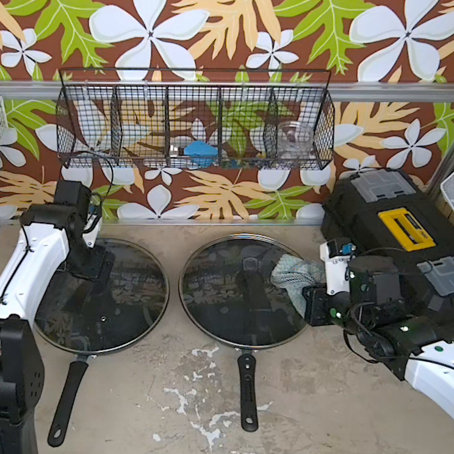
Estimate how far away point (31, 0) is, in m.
0.830
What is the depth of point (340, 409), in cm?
91.2
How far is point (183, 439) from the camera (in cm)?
86.7
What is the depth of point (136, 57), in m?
0.911
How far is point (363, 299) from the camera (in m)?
0.643
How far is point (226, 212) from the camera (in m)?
1.254
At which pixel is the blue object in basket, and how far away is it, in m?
(202, 152), 0.962 m
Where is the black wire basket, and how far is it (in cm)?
(168, 118), 99.7 cm
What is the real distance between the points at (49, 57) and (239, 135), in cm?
43.5
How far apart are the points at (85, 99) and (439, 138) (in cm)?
83.0
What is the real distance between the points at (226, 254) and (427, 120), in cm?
56.7
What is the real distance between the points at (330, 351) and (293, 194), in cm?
44.2
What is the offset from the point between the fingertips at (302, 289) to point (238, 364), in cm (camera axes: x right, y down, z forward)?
-11.6, 15.1, 4.0
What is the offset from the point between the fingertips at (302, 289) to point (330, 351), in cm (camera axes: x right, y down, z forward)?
9.9, 14.3, 14.2
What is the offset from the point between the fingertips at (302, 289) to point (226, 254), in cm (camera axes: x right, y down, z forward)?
-11.0, -7.6, 35.4
